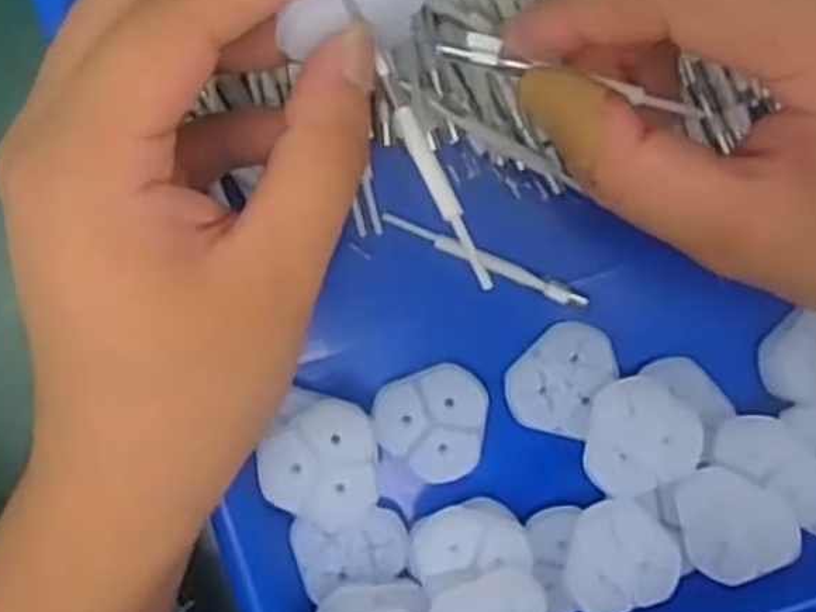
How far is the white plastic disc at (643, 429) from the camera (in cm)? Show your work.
Edges: (640, 375), (640, 496)
Actual span ≈ 3.9 cm
Span in pixels = 496 - 375 = 121 px
Focal length ≈ 960 px
Distance = focal length * actual span / span in pixels = 960 * 3.9 / 121 = 30.9 cm
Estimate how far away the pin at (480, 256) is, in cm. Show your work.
Edges: (380, 218), (586, 306)
Actual span ≈ 7.2 cm
Span in pixels = sqrt((586 - 380)^2 + (306 - 218)^2) = 224 px
Distance = focal length * actual span / span in pixels = 960 * 7.2 / 224 = 30.9 cm
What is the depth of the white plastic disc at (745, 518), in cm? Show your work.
Edges: (677, 525), (800, 525)
Actual span ≈ 3.8 cm
Span in pixels = 800 - 677 = 123 px
Distance = focal length * actual span / span in pixels = 960 * 3.8 / 123 = 29.7 cm
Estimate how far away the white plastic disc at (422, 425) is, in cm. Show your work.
Edges: (436, 365), (435, 485)
Actual span ≈ 3.9 cm
Span in pixels = sqrt((436 - 435)^2 + (485 - 365)^2) = 120 px
Distance = focal length * actual span / span in pixels = 960 * 3.9 / 120 = 31.2 cm
